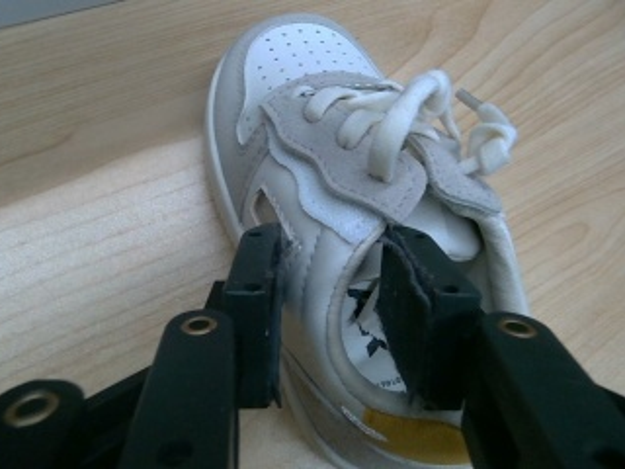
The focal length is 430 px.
Quick one: depth of the spot at x=588, y=155?
A. 8.7 inches
B. 16.0 inches
C. 4.7 inches
D. 2.6 inches
Answer: A
Estimate the true distance between the spot at x=305, y=118 and the spot at x=510, y=114.
A. 8.4 inches
B. 12.4 inches
C. 5.7 inches
Answer: C
Estimate the camera's range to the spot at x=350, y=126.
A. 2.7 inches
B. 4.3 inches
C. 6.8 inches
D. 10.9 inches
Answer: B
From the spot at x=166, y=42, how far is the spot at x=563, y=137?
A. 4.7 inches
B. 7.8 inches
Answer: B
From the camera, how far is the spot at x=563, y=137?
A. 8.7 inches
B. 33.5 inches
C. 65.9 inches
D. 17.1 inches
Answer: A
Can you tell how far the spot at x=305, y=118 is from the camera?
A. 8.6 inches
B. 4.6 inches
Answer: B
what is distance of the spot at x=166, y=42 to the camera
A. 3.3 inches
B. 7.0 inches
C. 15.0 inches
D. 31.9 inches
Answer: B
